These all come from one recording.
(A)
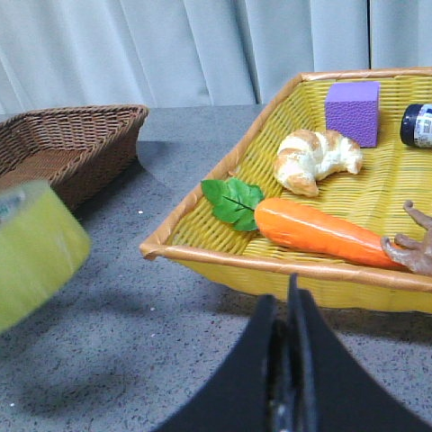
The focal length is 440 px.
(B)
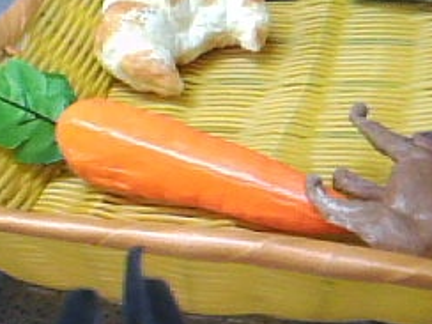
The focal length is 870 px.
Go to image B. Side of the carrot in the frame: left.
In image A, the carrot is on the right.
